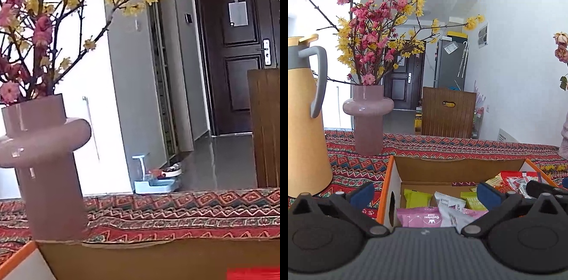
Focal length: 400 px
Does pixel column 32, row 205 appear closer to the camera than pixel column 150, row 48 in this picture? yep
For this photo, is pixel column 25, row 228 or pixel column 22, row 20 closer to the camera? Pixel column 22, row 20 is closest.
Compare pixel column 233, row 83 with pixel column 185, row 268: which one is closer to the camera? Should be pixel column 185, row 268.
